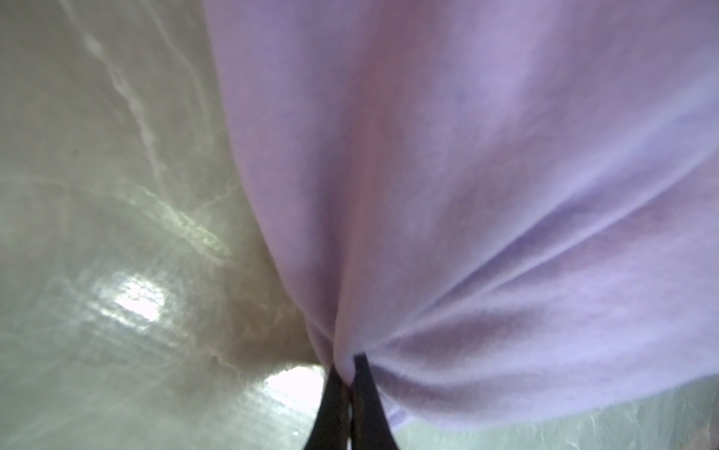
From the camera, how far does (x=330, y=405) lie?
2.65 inches

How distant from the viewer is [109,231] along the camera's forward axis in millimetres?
70

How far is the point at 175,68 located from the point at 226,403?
101 mm

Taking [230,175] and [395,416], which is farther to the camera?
[395,416]

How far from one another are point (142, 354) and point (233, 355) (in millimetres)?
26

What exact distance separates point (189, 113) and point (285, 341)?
0.075 metres

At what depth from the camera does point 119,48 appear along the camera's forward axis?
0.208 feet

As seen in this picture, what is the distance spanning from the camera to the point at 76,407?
0.245ft

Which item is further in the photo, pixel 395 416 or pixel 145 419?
pixel 395 416

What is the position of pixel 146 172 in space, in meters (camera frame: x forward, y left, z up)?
(0.070, 0.057, 0.013)

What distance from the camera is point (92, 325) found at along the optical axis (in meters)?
0.072

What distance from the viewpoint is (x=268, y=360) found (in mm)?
91

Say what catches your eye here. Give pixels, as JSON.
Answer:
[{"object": "fabric", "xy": [466, 195]}]

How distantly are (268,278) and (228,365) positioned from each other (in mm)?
32

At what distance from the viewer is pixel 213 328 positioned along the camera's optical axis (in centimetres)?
8.3

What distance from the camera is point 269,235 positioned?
8.3 cm

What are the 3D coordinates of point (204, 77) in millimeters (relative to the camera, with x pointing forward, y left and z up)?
(70, 41, 37)

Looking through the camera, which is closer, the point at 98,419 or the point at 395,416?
the point at 98,419
